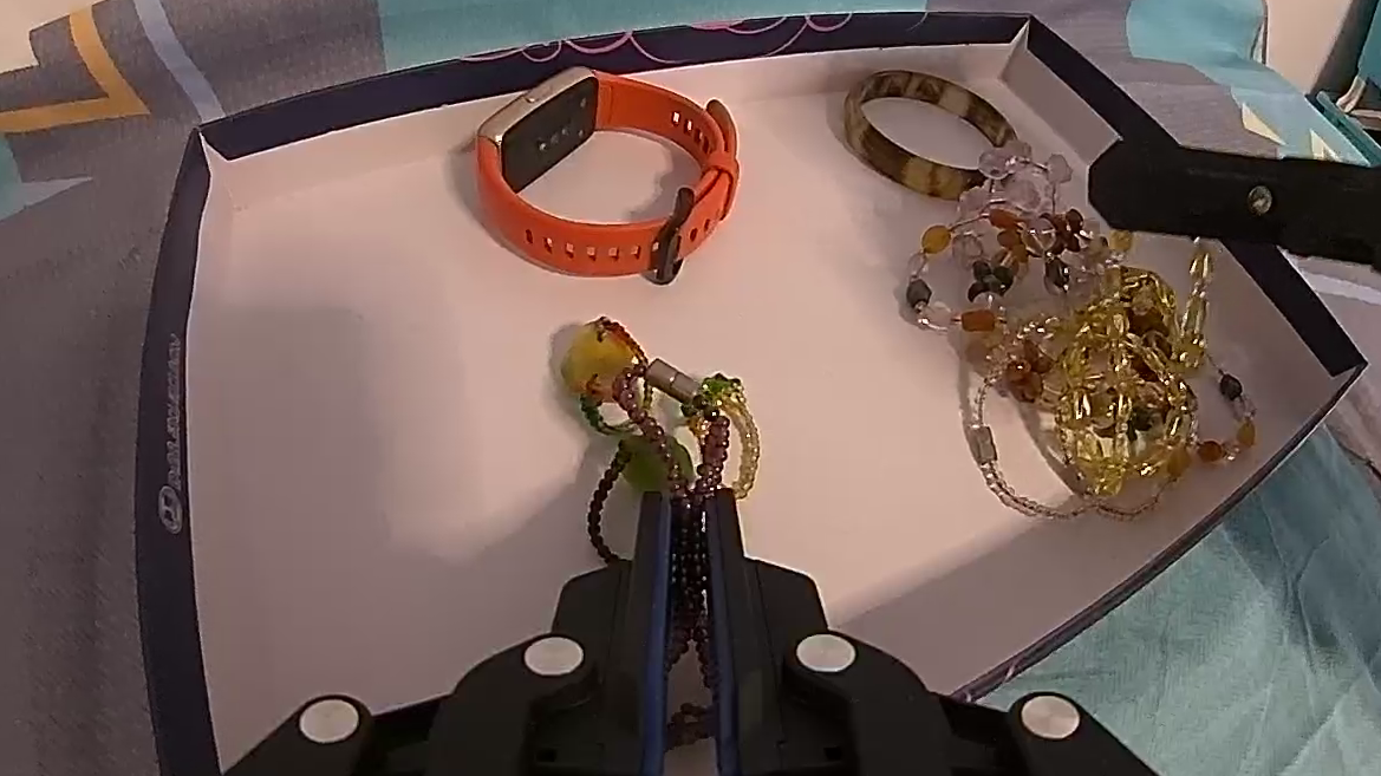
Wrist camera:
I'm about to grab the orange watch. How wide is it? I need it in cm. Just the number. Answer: 6.5
